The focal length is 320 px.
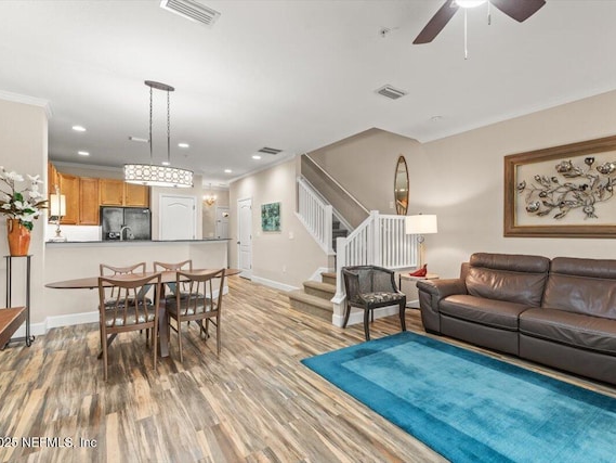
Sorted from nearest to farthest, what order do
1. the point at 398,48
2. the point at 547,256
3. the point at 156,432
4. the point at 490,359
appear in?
the point at 156,432
the point at 398,48
the point at 490,359
the point at 547,256

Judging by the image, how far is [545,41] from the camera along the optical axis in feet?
8.14

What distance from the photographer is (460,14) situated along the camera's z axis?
7.26 ft

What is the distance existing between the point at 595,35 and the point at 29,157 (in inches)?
228

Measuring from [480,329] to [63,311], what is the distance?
5.38m

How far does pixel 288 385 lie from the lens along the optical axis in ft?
8.93

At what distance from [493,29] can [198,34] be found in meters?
2.27

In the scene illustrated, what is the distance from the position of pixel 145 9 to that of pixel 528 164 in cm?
428

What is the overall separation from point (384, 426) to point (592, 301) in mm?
2504

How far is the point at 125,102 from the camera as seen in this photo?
12.7 feet

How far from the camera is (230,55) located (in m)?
2.81

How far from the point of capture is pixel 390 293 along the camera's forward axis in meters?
4.08

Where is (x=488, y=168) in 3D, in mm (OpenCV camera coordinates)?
(2517, -874, 4278)

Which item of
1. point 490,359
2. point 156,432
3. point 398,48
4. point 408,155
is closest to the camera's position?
point 156,432

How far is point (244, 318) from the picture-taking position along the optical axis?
188 inches

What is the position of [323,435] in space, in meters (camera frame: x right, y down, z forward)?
(0.10, 1.32, 2.06)

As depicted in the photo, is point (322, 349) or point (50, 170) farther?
point (50, 170)

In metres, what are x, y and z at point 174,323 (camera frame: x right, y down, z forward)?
(-1.95, 1.35, 4.77)

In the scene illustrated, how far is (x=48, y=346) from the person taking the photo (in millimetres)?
3734

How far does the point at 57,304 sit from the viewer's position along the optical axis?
14.9 ft

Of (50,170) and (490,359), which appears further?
(50,170)

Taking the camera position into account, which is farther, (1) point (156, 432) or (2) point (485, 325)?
(2) point (485, 325)

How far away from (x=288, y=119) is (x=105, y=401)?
12.0 feet
